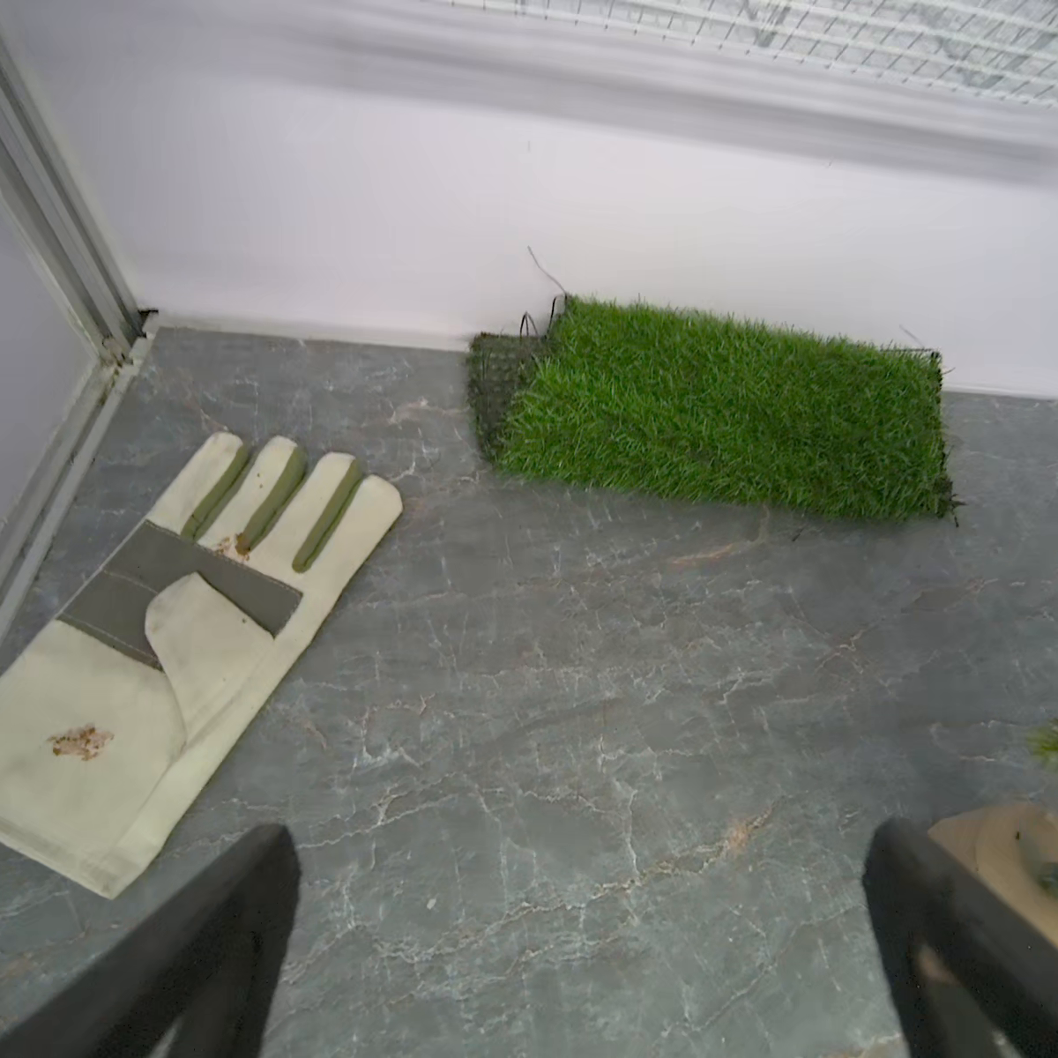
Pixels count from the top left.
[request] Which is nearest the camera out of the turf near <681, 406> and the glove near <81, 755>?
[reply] the glove
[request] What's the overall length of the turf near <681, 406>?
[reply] 37.8 centimeters
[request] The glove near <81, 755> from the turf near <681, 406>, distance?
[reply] 41.7 centimeters
